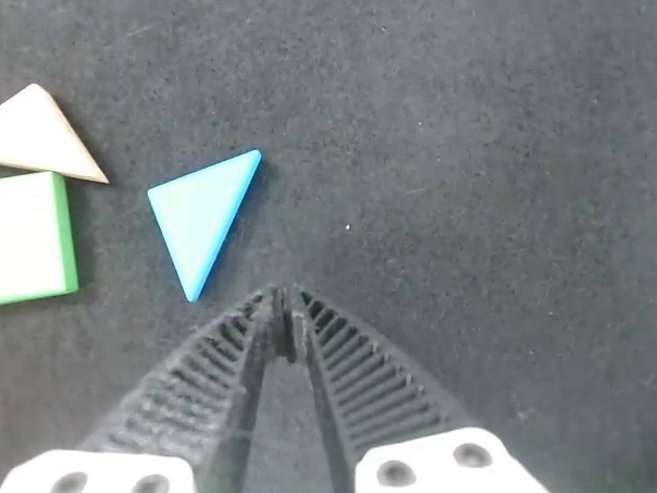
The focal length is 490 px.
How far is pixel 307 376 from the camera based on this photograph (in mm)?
147

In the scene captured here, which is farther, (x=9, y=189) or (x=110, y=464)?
(x=9, y=189)

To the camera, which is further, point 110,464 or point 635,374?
point 635,374

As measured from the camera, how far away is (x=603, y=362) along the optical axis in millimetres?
149

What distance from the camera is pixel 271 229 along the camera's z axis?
0.15 m

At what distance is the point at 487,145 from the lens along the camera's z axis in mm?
152

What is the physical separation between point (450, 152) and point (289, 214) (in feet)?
0.17

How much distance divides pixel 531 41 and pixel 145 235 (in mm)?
133

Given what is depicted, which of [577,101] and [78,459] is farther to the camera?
[577,101]

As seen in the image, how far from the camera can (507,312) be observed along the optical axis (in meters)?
0.15

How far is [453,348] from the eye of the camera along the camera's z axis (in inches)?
5.84

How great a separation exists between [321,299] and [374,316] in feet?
0.11

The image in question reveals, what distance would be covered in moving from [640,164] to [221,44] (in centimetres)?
13.4

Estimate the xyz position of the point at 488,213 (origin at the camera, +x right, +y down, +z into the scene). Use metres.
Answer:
(0.049, -0.010, 0.151)

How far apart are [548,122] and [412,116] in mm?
42

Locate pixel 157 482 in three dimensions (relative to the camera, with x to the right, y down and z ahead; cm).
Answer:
(-2.5, 3.5, 7.3)

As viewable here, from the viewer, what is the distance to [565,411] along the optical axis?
0.486ft

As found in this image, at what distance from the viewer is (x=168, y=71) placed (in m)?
0.15

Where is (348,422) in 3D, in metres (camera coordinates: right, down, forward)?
(0.003, 0.030, 0.086)

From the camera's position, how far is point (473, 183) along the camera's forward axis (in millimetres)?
151

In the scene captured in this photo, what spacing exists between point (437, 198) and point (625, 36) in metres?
0.08
